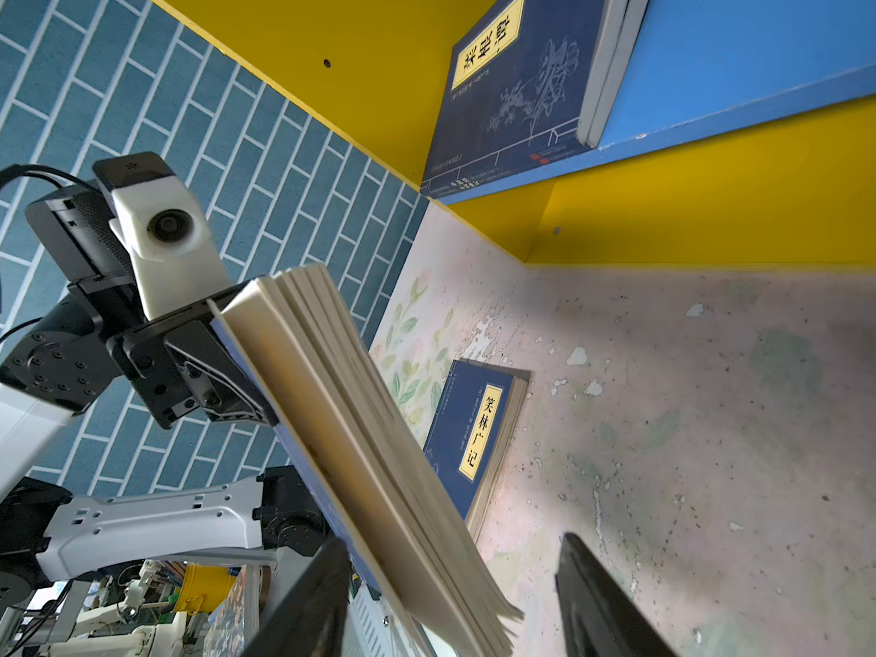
### Find how much the book at column 538, row 66 is above or below the end effector axis, per the wrist camera.
A) up: 4.9 inches
B) down: 4.9 inches
A)

### Tell me the gap between the fingertips and the smooth blue board at column 737, row 61.
A) 4.9 inches
B) 8.3 inches
C) 14.1 inches
B)

### What is the forward (approach-axis) distance from the jaw tips to the book at column 538, row 66?
A) 42.3 inches
B) 8.6 inches
C) 14.6 inches
D) 24.9 inches
B)

### For the next grasp on the book at column 538, row 66, shift left or shift right?
A) right
B) left
A)

